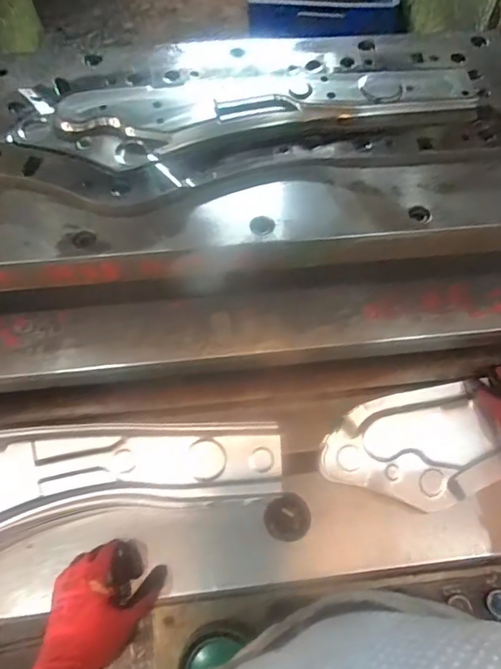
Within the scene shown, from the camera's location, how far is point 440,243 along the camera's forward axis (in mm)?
465

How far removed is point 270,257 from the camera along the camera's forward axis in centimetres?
46.9

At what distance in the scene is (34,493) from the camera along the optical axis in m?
0.52

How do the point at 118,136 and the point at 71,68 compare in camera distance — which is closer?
the point at 118,136

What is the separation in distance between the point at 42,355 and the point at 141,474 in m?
0.16

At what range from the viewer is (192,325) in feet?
1.68

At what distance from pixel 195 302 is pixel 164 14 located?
1.23 m

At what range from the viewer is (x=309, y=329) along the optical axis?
49.4 centimetres

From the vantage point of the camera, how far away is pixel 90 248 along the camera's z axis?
1.516ft

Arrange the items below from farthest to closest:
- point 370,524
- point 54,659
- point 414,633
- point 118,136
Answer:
point 370,524 > point 118,136 > point 54,659 > point 414,633

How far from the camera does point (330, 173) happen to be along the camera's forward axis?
1.612ft

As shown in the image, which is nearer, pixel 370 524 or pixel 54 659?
pixel 54 659

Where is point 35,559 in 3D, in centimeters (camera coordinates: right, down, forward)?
(-23.4, 24.6, 54.8)

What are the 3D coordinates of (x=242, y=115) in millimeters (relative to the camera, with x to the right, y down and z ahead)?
(-7, -213, 506)

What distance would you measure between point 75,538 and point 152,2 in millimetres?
1443

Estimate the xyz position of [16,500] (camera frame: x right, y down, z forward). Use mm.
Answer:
(-238, 170, 517)

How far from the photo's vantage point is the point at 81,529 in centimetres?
54.8

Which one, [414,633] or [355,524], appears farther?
[355,524]

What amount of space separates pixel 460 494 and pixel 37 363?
18.68 inches

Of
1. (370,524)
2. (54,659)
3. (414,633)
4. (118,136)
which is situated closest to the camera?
(414,633)

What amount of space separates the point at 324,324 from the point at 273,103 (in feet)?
0.73

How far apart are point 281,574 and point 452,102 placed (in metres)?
0.52

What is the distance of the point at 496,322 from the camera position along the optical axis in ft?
1.64
